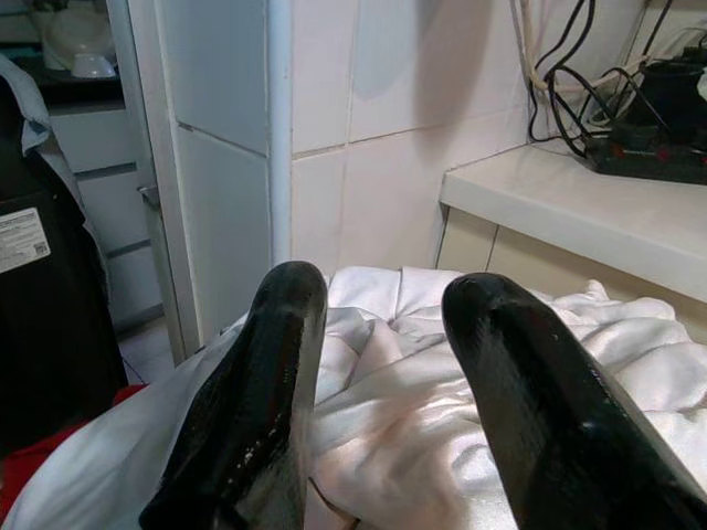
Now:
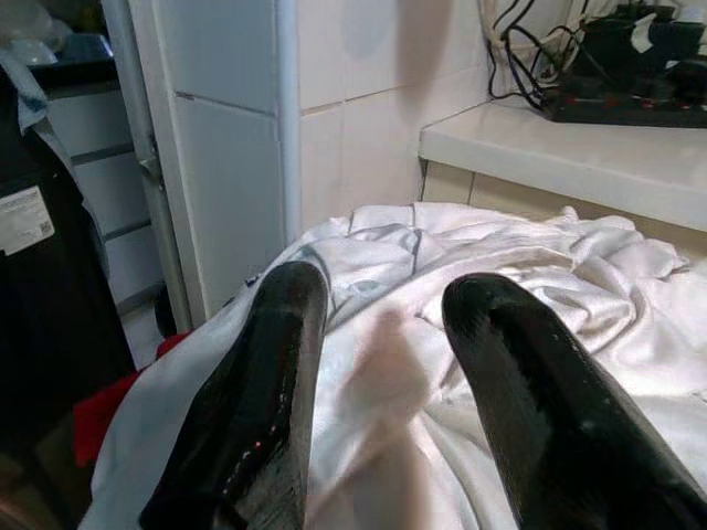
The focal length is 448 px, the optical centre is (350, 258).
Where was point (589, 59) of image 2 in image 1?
[647, 105]
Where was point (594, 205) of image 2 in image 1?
[633, 279]
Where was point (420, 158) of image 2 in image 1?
[441, 203]
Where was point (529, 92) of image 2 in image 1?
[575, 137]
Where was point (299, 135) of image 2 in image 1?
[292, 179]
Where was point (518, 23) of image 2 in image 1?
[565, 64]
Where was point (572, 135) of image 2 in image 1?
[616, 191]
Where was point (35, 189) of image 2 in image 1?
[32, 210]
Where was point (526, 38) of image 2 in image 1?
[574, 79]
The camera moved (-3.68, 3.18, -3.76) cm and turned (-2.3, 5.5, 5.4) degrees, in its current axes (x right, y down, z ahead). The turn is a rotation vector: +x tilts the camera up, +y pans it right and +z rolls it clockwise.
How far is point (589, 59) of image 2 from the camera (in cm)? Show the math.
In image 1: (647, 105)
Lens distortion: small
Corrected for the turn = (647, 105) rotated by (2.3, -5.5, -5.4) degrees = (577, 69)
Shift in x = 577 - 589 = -12 px
Pixels from centre = 577 - 350 = 227 px
Depth = (focal length · move right - pixels from centre · move ahead) / shift = (448 · (-3.68) - 227 · (-3.76)) / (-12) = (-1648.64 - (-853.52)) / (-12) = -795.12 / (-12) = 66.3 cm
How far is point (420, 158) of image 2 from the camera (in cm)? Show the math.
In image 1: (441, 203)
Lens distortion: small
Corrected for the turn = (441, 203) rotated by (2.3, -5.5, -5.4) degrees = (391, 179)
Shift in x = 391 - 420 = -29 px
Pixels from centre = 391 - 350 = 41 px
Depth = (focal length · move right - pixels from centre · move ahead) / shift = (448 · (-3.68) - 41 · (-3.76)) / (-29) = (-1648.64 - (-154.16)) / (-29) = -1494.48 / (-29) = 51.5 cm
